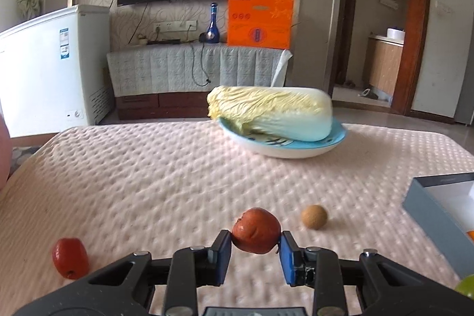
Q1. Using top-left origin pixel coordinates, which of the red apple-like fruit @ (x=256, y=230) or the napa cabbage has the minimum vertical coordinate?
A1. The napa cabbage.

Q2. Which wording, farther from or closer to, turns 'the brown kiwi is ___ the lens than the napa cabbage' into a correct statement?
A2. Closer to.

